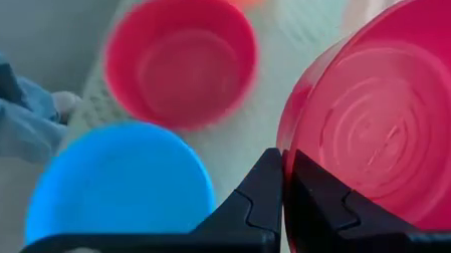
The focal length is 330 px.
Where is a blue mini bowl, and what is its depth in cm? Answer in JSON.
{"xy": [125, 184], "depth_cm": 24.9}
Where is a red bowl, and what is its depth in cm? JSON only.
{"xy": [181, 50], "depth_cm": 30.3}
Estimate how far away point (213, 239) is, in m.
0.03
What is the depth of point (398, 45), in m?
0.14
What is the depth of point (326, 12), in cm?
32.5
